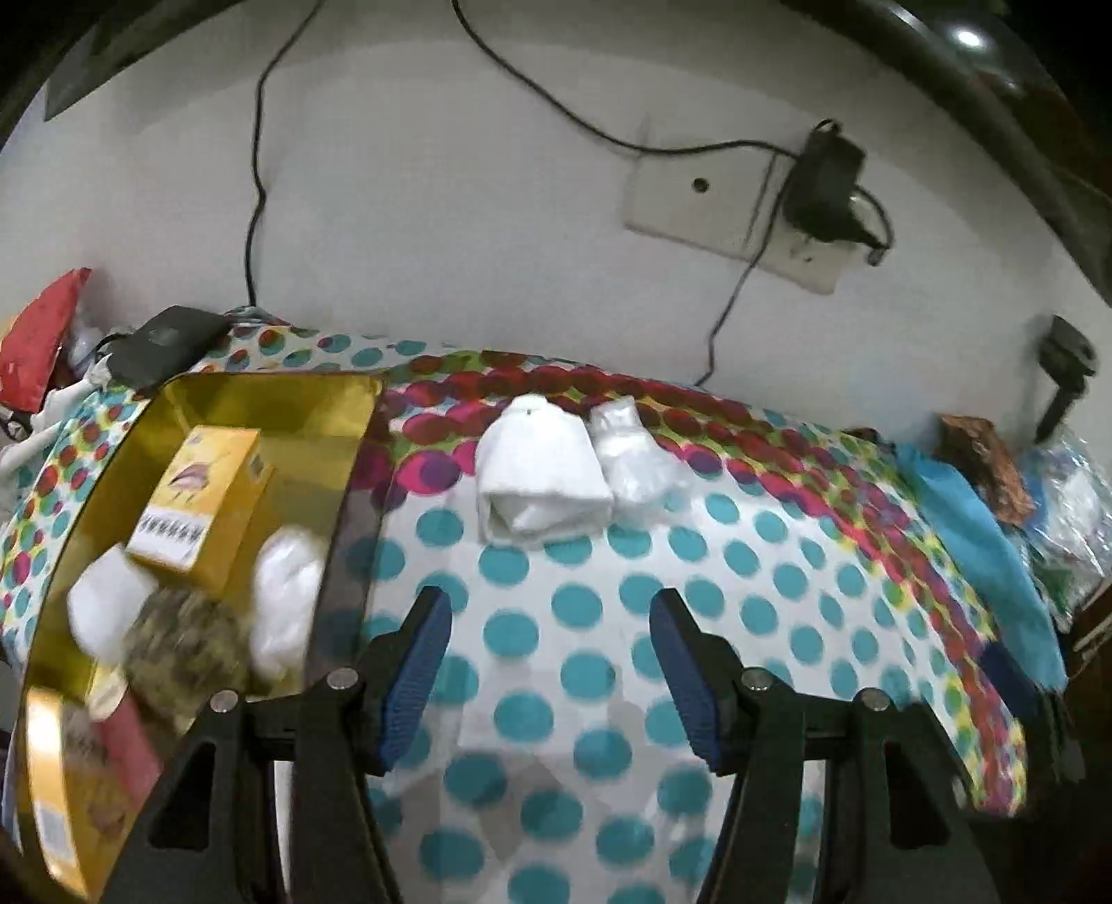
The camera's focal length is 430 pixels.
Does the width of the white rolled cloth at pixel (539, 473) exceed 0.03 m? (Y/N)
Y
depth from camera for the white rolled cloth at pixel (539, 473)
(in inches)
7.4 in, roughly.
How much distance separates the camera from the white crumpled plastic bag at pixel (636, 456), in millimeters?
It's 217 mm away.
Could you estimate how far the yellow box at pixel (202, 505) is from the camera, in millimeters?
I'd estimate 152 mm.
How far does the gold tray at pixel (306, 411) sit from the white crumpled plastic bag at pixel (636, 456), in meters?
0.185 m or so.
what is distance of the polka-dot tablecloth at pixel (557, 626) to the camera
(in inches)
That's 7.4 in.
